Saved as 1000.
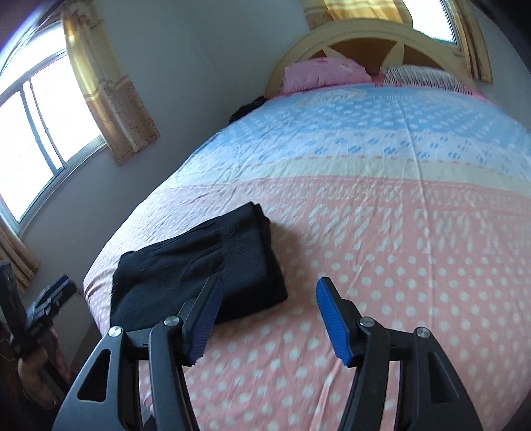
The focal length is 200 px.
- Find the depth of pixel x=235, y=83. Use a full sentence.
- Measured from the camera, pixel x=235, y=83 is 64.1 in away.
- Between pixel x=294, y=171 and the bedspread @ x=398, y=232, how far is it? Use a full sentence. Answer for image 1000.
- The 3D distance between the bedspread @ x=398, y=232 and pixel x=294, y=171 comes to 9.2 in.
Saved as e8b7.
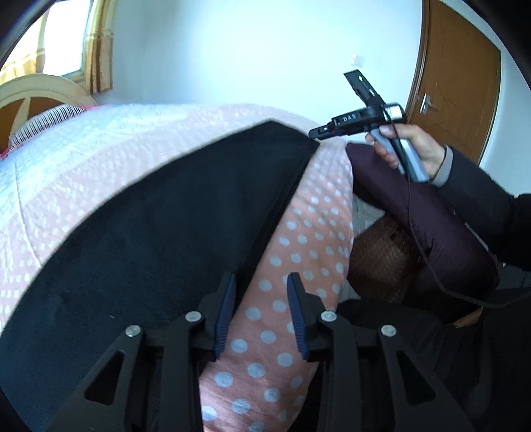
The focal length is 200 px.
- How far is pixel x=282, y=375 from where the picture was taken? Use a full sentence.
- The distance between the camera and pixel x=282, y=375 comes out to 4.2 in.
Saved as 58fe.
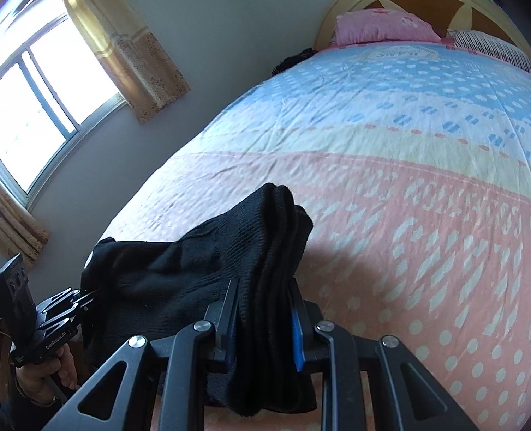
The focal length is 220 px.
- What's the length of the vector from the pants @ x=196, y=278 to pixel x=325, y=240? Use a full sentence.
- Going straight from the pants @ x=196, y=278 to pixel x=325, y=240 covers 4.4 in.
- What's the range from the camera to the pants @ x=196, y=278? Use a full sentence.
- The z-distance from the camera to the pants @ x=196, y=278 is 6.6 in.
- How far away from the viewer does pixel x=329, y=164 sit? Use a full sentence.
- Pixel x=329, y=164 is at a depth of 9.4 in.
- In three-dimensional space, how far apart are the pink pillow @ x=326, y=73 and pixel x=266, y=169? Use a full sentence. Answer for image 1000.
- The 3D distance between the pink pillow @ x=326, y=73 and pixel x=266, y=169 comes to 41.3 in.
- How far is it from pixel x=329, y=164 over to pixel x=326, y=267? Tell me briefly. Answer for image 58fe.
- Straight-line distance, pixel x=329, y=164 to pixel x=326, y=267: 5.1 in.
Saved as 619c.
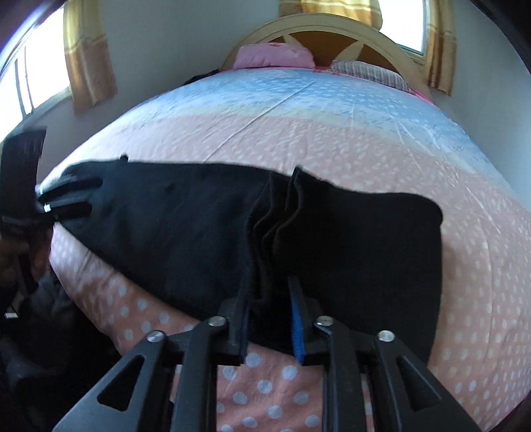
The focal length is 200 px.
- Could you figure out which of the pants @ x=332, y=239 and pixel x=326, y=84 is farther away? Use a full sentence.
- Seen from the camera, of the pants @ x=332, y=239 and pixel x=326, y=84 the further one is pixel x=326, y=84.
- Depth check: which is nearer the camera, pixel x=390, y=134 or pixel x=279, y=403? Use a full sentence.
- Depth-wise, of pixel x=390, y=134 and pixel x=279, y=403, the nearer is pixel x=279, y=403.
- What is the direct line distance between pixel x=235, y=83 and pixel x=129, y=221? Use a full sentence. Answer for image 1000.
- Taking depth into account, pixel x=235, y=83 and pixel x=129, y=221 are 70.8 in apart.
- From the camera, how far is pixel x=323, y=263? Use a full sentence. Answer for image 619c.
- The depth of pixel x=323, y=263 is 5.3 in.
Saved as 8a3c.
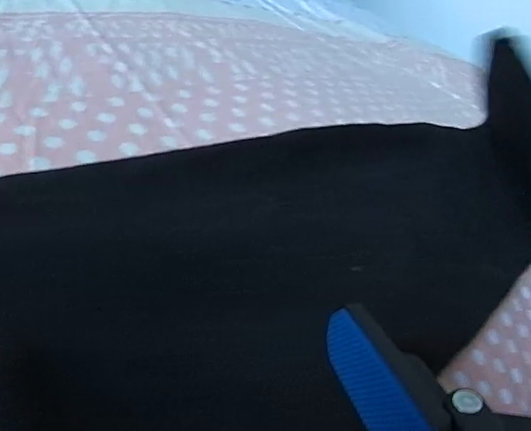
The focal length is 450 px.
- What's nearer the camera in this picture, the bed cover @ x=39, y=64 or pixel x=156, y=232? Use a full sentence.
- From the camera's viewpoint, the closer of the bed cover @ x=39, y=64 and pixel x=156, y=232 is pixel x=156, y=232.
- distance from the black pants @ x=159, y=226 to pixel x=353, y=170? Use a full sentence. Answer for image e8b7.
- The estimated distance from pixel x=353, y=170 to the black pants @ x=159, y=226 is 16.2 in.
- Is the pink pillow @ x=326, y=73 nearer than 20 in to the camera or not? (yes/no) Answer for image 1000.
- no
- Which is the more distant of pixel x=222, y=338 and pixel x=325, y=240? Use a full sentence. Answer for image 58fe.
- Of pixel x=222, y=338 and pixel x=325, y=240, the camera is farther from pixel x=325, y=240.
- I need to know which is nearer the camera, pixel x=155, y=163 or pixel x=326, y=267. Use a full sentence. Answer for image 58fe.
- Of pixel x=155, y=163 and pixel x=326, y=267, the camera is closer to pixel x=326, y=267.
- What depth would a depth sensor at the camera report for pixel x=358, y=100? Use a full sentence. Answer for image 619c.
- The distance from the camera to pixel x=358, y=100 is 19.9 in.
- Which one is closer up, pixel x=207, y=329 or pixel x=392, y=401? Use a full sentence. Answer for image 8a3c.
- Between pixel x=392, y=401 and pixel x=207, y=329, the nearer to the camera turns out to be pixel x=392, y=401.
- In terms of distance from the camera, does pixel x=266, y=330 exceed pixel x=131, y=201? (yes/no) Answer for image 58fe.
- no
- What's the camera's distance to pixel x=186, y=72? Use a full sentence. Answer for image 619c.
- Looking through the camera, pixel x=186, y=72 is about 63.8 in away.
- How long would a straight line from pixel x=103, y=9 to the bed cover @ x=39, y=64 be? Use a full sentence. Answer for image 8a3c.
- The segment joining pixel x=103, y=9 and the bed cover @ x=39, y=64 has a length of 5.7 in.
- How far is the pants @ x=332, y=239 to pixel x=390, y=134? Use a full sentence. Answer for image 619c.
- Going straight from the pants @ x=332, y=239 to pixel x=390, y=134 covers 13.4 in.
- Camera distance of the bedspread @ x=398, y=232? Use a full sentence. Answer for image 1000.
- The bedspread @ x=398, y=232 is at a depth of 8.3 in.
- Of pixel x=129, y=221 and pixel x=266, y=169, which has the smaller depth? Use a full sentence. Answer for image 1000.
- In the depth comparison of pixel x=129, y=221 and pixel x=266, y=169, the closer one is pixel x=266, y=169.
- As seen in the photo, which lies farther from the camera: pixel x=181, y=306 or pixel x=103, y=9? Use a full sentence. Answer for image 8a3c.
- When pixel x=181, y=306 and pixel x=103, y=9 are compared by camera distance, the farther is pixel x=103, y=9.
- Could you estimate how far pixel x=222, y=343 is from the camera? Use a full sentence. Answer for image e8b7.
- The camera sees pixel x=222, y=343 at a depth of 3.0 in.
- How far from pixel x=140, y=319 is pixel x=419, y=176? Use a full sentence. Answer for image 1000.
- A straight line from pixel x=419, y=176 to pixel x=140, y=319 would be 18.2 in long.
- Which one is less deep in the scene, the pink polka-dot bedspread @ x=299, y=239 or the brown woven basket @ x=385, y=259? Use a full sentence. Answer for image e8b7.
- Measured from the camera, the closer of the pink polka-dot bedspread @ x=299, y=239 and the brown woven basket @ x=385, y=259 is the pink polka-dot bedspread.
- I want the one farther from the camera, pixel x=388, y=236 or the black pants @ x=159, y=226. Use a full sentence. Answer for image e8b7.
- Of the pair pixel x=388, y=236 and the black pants @ x=159, y=226, the one farther out is pixel x=388, y=236.
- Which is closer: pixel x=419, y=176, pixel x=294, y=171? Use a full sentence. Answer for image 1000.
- Out of pixel x=419, y=176 and pixel x=294, y=171, closest to the camera is pixel x=419, y=176.
